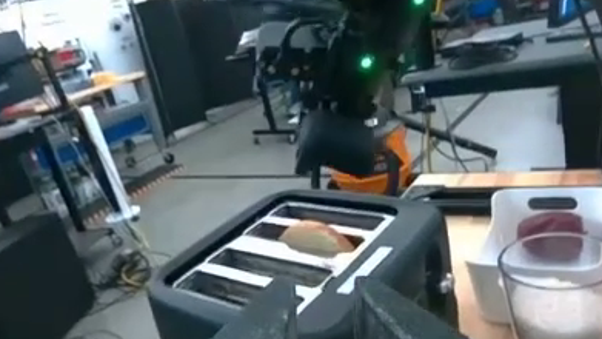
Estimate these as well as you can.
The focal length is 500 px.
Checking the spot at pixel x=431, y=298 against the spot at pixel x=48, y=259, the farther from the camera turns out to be the spot at pixel x=48, y=259.
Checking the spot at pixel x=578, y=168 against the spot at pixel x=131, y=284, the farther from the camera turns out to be the spot at pixel x=131, y=284.
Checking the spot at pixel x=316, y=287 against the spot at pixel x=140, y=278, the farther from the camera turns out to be the spot at pixel x=140, y=278.
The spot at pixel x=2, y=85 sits 2.86 metres from the camera.
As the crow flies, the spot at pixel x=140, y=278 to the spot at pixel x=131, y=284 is 0.06 metres.
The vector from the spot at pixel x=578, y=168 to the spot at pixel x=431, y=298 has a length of 0.80 metres.
